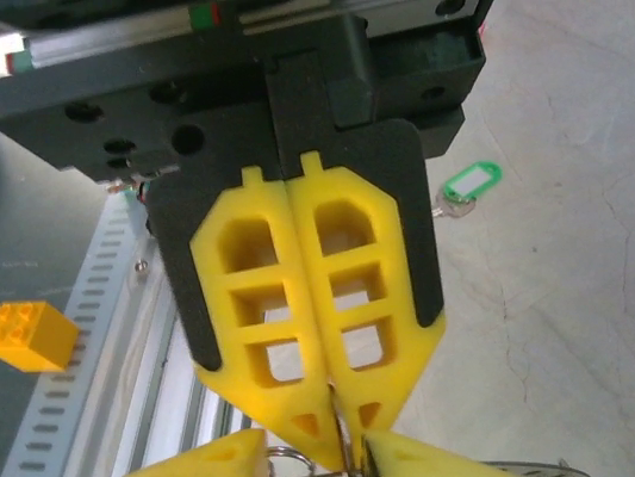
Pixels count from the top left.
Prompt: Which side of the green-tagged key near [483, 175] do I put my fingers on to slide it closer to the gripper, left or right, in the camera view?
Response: right

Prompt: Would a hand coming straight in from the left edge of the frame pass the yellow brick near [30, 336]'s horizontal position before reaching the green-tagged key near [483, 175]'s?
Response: yes

